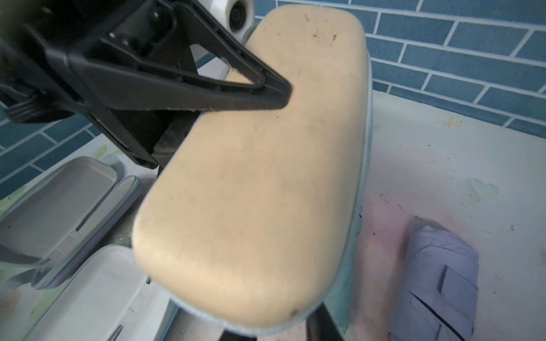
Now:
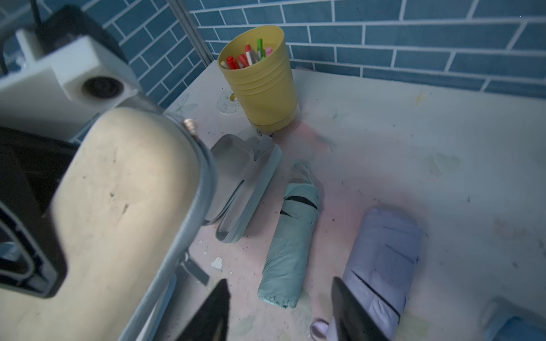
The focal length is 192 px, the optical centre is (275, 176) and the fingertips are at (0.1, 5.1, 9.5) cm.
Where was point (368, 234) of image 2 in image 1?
[425, 253]
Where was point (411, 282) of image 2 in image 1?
[476, 311]
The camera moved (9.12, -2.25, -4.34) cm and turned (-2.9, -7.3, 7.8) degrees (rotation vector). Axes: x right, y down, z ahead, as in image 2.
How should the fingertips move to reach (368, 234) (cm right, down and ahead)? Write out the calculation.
Same point in image 1: (425, 253)
Lens distortion: small
With the camera's turn undone = (425, 253) rotated by (2.9, 7.3, -7.8) degrees = (476, 226)
Shift in x = 476 - 368 = 108 px
Pixels from centre = 476 - 275 = 201 px
Depth = (focal length × move right - pixels from centre × move ahead) / shift = (192 × 9.12 - 201 × (-4.34)) / 108 = (1751.04 - (-872.34)) / 108 = 2623.38 / 108 = 24.3 cm
Right of the camera ≈ 11.8 cm
Down from the camera ≈ 6.8 cm
From the fingertips = (right, down, depth) - fingertips = (11.8, 6.8, 24.3) - (0.1, 5.1, 9.5) = (11.7, 1.7, 14.8) cm
Is that point where the fingertips would close? no
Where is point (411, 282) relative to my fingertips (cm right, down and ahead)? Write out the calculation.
Same point in image 1: (476, 311)
Lens distortion: small
With the camera's turn undone = (476, 311) rotated by (2.9, 7.3, -7.8) degrees = (546, 284)
Shift in x = 546 - 411 = 135 px
Pixels from centre = 546 - 275 = 271 px
Depth = (focal length × move right - pixels from centre × move ahead) / shift = (192 × 9.12 - 271 × (-4.34)) / 135 = (1751.04 - (-1176.14)) / 135 = 2927.18 / 135 = 21.7 cm
Right of the camera ≈ 15.4 cm
Down from the camera ≈ 11.2 cm
From the fingertips = (right, down, depth) - fingertips = (15.4, 11.2, 21.7) - (0.1, 5.1, 9.5) = (15.3, 6.1, 12.2) cm
Is that point where the fingertips would close? no
